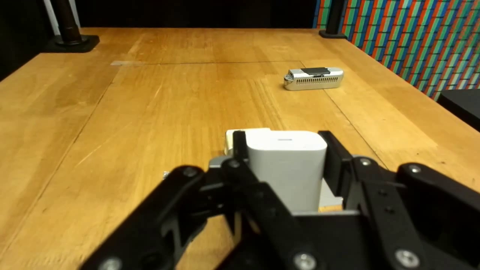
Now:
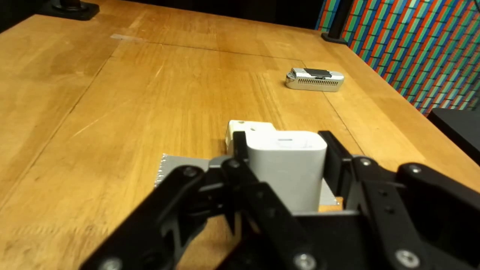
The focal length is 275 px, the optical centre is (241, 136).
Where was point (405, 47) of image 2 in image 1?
[410, 32]
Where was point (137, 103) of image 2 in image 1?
[137, 125]
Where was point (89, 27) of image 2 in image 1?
[90, 58]
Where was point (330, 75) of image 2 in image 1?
[328, 71]
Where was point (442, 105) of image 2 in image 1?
[459, 86]
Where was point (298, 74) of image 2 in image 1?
[296, 75]
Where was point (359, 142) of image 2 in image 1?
[365, 136]
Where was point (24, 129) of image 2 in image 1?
[31, 163]
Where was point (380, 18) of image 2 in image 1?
[378, 6]
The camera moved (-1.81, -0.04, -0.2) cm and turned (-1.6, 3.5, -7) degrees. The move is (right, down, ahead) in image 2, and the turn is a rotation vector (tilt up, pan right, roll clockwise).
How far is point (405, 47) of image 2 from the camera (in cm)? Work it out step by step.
Same point in image 1: (410, 32)
Lens distortion: small
Corrected for the turn = (410, 32) rotated by (1.6, -3.5, 7) degrees = (401, 47)
Shift in x = 401 - 405 = -4 px, too small to triangulate
Depth ≈ 91.9 cm
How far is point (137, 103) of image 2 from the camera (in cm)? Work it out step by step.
Same point in image 1: (137, 125)
Lens distortion: small
Corrected for the turn = (137, 125) rotated by (1.6, -3.5, 7) degrees = (120, 103)
Shift in x = 120 - 137 = -17 px
Pixels from centre = 120 - 241 = -121 px
Depth = (focal length * move right - pixels from centre * move ahead) / shift = (275 * (-1.81) - (-121) * (-0.2)) / (-17) = (-497.75 - 24.2) / (-17) = -521.95 / (-17) = 30.7 cm
